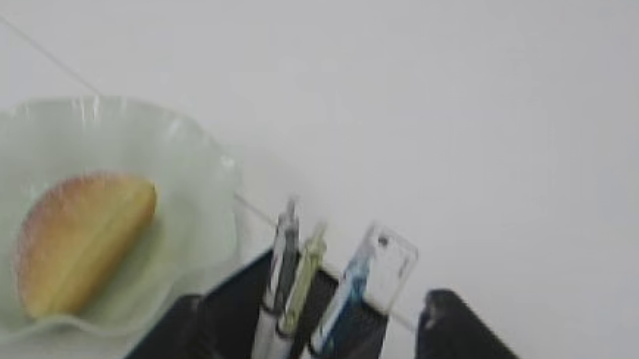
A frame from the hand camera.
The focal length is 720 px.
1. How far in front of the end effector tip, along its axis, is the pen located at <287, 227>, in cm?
21.6 cm
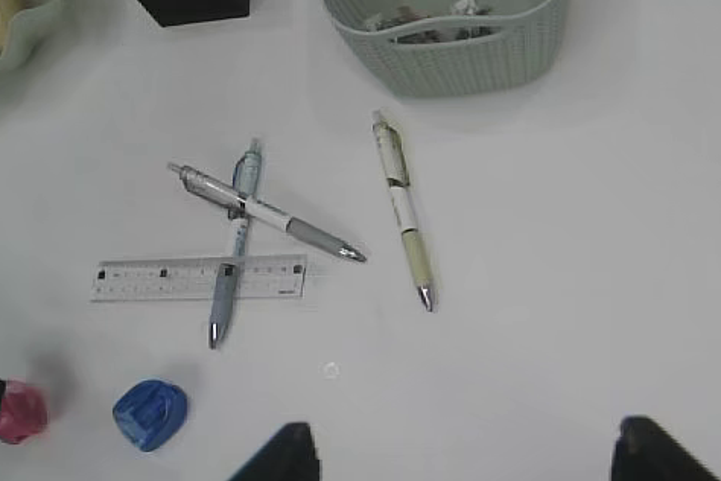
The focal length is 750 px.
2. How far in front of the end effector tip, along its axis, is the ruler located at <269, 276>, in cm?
35.9 cm
